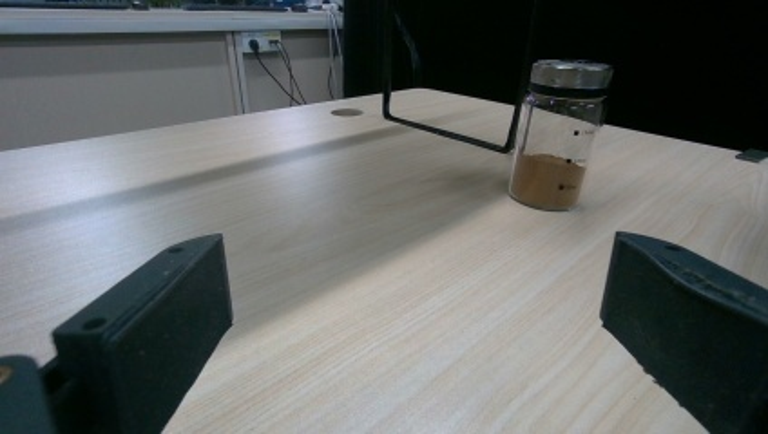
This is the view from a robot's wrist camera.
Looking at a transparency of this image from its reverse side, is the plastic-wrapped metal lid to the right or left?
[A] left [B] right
A
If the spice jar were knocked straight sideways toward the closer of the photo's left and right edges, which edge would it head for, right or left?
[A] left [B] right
B
